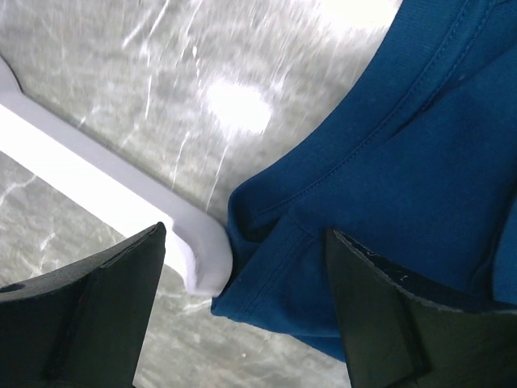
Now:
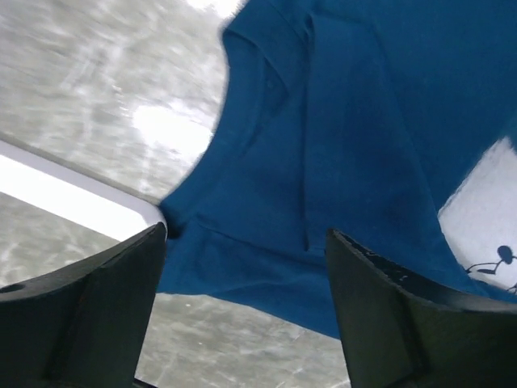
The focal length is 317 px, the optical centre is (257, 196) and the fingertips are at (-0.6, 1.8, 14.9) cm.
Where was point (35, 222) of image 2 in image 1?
[76, 215]
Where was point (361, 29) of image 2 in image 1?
out of view
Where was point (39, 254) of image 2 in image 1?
[79, 251]
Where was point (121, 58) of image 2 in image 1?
[207, 3]
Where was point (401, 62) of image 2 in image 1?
out of view
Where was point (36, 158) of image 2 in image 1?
[82, 139]
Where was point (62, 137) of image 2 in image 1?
[115, 113]
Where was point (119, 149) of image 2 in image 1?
[184, 140]
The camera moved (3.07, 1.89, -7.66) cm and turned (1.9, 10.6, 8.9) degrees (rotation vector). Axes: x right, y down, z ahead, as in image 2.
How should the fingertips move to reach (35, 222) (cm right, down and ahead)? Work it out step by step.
Match in image 1: (76, 215)
Lens distortion: small
Without the rotation = (76, 215) rotated by (-1.9, -10.6, -8.9) degrees = (-6, 266)
Disparity in y = 266 - 222 = 44 px
Pixels from centre = 266 - 196 = 70 px
Depth = (focal length * move down - pixels from centre * move ahead) / disparity = (317 * 1.89 - 70 * (-7.66)) / 44 = (599.13 - (-536.2)) / 44 = 1135.33 / 44 = 25.8 cm
Right of the camera: about -18.2 cm
Down from the camera: about 2.2 cm
Offset = (right, down, depth) - fingertips = (-18.2, 2.2, 25.8) - (-0.6, 1.8, 14.9) = (-17.6, 0.4, 10.9) cm
If I closed now, would that point be between the fingertips? no
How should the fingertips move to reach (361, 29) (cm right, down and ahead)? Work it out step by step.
Match in image 1: out of view, so can't triangulate
Depth: about 18.1 cm
Right of the camera = (x - centre x) * depth / focal length = (361 - 257) * 18.1 / 317 = 5.9 cm
Down from the camera = (y - centre y) * depth / focal length = (29 - 196) * 18.1 / 317 = -9.5 cm
Offset = (right, down, depth) - fingertips = (5.9, -9.5, 18.1) - (-0.6, 1.8, 14.9) = (6.5, -11.3, 3.2) cm
If I closed now, would that point be between the fingertips? no
